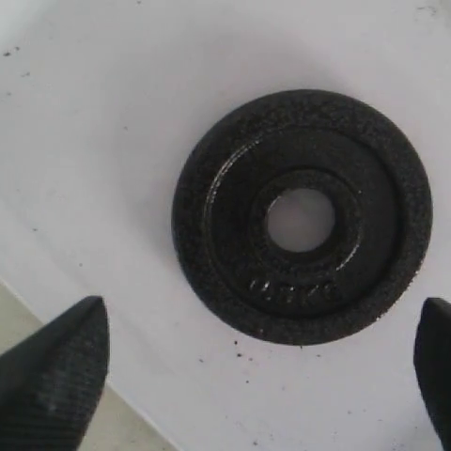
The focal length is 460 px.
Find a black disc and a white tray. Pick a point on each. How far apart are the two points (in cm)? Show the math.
Black disc: at (323, 141), depth ≈ 15.3 cm
White tray: at (92, 133), depth ≈ 16.2 cm
Offset across the image ≈ 7.9 cm
Depth offset = 16.2 - 15.3 = 0.9 cm
Distance = √(offset across the image² + depth offset²) = √(7.9² + 0.9²) = 8.0 cm
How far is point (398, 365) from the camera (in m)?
0.18
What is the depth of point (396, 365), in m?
0.18
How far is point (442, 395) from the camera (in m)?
0.10
